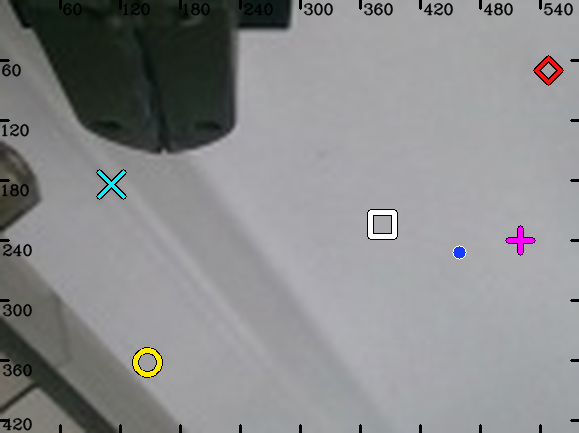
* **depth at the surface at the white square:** 0.172 m
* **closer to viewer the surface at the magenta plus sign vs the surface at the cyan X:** the surface at the cyan X
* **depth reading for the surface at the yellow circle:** 0.171 m
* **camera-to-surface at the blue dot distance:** 0.181 m
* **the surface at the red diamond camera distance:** 0.167 m
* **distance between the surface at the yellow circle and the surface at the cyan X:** 0.039 m
